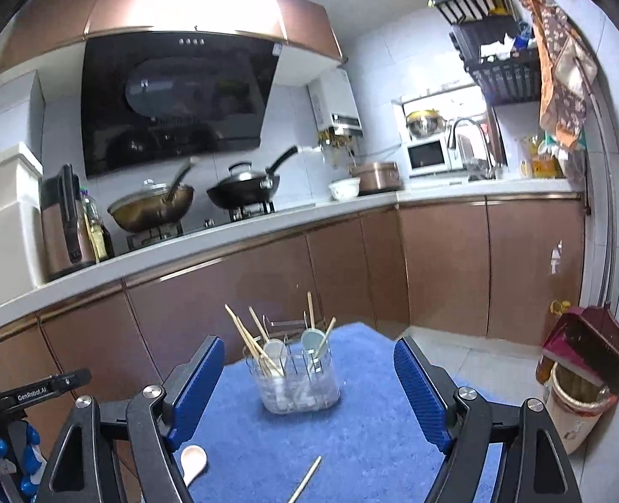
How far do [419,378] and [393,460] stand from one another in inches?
11.99

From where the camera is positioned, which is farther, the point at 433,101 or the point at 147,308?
the point at 433,101

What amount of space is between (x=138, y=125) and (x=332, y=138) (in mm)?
1210

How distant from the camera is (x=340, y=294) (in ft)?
3.099

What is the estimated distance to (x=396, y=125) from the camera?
5.327 feet

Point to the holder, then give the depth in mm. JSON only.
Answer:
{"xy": [297, 381], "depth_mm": 388}

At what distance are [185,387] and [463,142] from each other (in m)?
1.690

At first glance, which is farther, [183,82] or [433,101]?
[433,101]

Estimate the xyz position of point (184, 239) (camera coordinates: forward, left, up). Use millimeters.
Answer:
(584, 303, 32)

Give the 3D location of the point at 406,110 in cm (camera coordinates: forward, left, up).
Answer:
(158.7, -69.2, 102.2)

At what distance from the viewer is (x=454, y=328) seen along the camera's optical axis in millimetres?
1110

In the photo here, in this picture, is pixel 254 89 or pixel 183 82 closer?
pixel 183 82

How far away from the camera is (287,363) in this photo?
40.1cm

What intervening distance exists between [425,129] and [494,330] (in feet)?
4.098

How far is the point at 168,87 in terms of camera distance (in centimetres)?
73.4

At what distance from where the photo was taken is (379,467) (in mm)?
252

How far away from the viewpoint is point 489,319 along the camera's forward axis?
0.955 m

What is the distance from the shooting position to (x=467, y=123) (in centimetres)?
122.4
